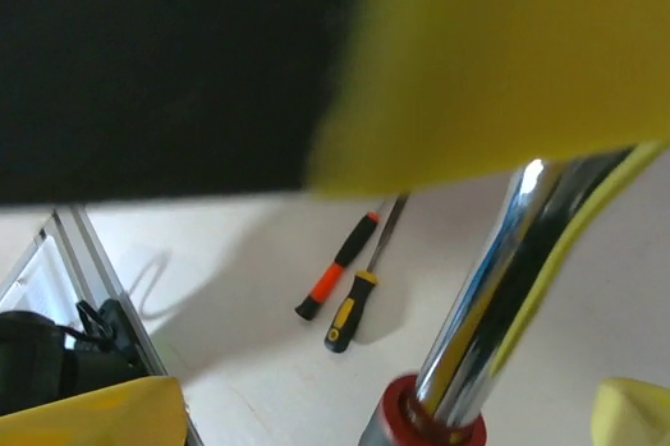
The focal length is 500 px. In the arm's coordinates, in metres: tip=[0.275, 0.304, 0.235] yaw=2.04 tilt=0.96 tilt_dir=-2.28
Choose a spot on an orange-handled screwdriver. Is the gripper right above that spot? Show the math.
Orange-handled screwdriver: at (340, 270)
Spot straight below the gripper: (582, 422)
Offset right in the image ≈ -0.159 m
Offset up in the image ≈ 0.109 m
Image right, in the arm's axes = (cos(yaw), sin(yaw)) = (cos(2.04), sin(2.04)) = (-0.452, 0.892)
Image up, in the arm's axes = (-sin(yaw), cos(yaw)) = (-0.892, -0.452)
Move = offset right · image right + offset up · image up = -0.159 · (-0.452, 0.892) + 0.109 · (-0.892, -0.452) = (-0.025, -0.191) m
Target = tip + move = (0.275, 0.304) + (-0.025, -0.191) = (0.250, 0.113) m
Length of the move = √((-0.025)² + (-0.191)²) = 0.193 m
Lined up (within 0.02 m)? 0.193 ≥ 0.02, so no
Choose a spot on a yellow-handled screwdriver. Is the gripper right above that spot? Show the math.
Yellow-handled screwdriver: at (356, 307)
Spot straight below the gripper: (582, 422)
Offset right in the image ≈ -0.141 m
Offset up in the image ≈ 0.077 m
Image right, in the arm's axes = (cos(yaw), sin(yaw)) = (cos(2.04), sin(2.04)) = (-0.452, 0.892)
Image up, in the arm's axes = (-sin(yaw), cos(yaw)) = (-0.892, -0.452)
Move = offset right · image right + offset up · image up = -0.141 · (-0.452, 0.892) + 0.077 · (-0.892, -0.452) = (-0.005, -0.161) m
Target = tip + move = (0.275, 0.304) + (-0.005, -0.161) = (0.270, 0.143) m
Length of the move = √((-0.005)² + (-0.161)²) = 0.161 m
Lined up (within 0.02 m)? 0.161 ≥ 0.02, so no
